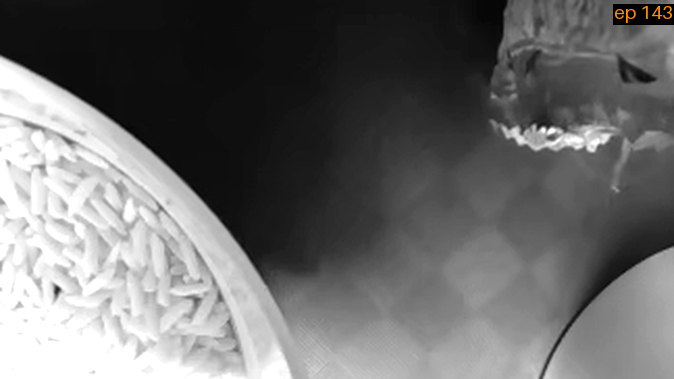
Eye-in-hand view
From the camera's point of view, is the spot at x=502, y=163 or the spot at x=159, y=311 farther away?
spot at x=502, y=163
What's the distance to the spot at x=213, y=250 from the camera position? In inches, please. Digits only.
3.8
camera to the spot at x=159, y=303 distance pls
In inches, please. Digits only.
3.8
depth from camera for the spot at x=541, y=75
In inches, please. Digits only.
3.2
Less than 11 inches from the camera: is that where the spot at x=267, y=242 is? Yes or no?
Yes
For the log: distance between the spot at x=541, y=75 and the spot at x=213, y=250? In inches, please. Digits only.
2.0
